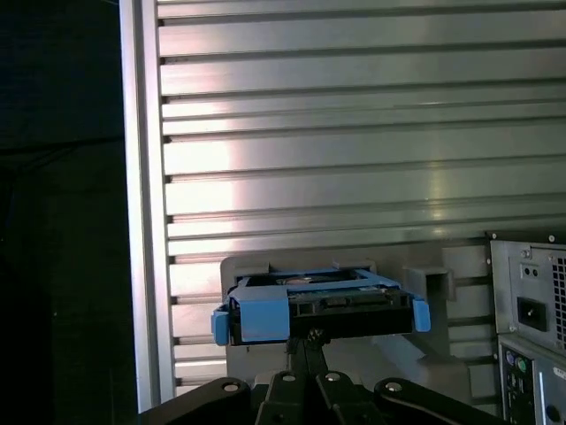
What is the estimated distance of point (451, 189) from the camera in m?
0.351

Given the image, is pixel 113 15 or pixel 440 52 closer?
pixel 440 52

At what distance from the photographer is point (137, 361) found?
0.340 meters

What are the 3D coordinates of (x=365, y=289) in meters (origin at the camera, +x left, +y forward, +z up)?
(-0.052, 0.217, -0.045)

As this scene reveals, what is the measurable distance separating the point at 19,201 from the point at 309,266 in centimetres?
121.4

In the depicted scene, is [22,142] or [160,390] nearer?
[160,390]

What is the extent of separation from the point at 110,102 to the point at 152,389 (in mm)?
1107

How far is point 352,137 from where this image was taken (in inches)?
13.78

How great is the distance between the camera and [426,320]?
0.184m

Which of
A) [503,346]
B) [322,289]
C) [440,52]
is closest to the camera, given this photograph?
[322,289]

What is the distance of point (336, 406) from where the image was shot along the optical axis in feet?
0.306

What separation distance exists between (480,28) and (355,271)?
28.3 cm

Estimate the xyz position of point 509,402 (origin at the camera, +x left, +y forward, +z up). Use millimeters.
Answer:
(-214, 325, -174)

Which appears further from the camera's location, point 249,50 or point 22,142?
point 22,142

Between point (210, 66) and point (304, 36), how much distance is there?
9.9cm

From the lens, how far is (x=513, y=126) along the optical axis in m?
0.354

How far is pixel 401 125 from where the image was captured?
351 mm

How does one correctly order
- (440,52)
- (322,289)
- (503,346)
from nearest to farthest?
1. (322,289)
2. (503,346)
3. (440,52)

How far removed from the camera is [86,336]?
44.64 inches

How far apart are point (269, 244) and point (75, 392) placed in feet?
3.786

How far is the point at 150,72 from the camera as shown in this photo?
349 millimetres

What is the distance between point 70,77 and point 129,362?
980mm

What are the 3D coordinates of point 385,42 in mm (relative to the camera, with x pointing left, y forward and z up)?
(-104, 351, 177)
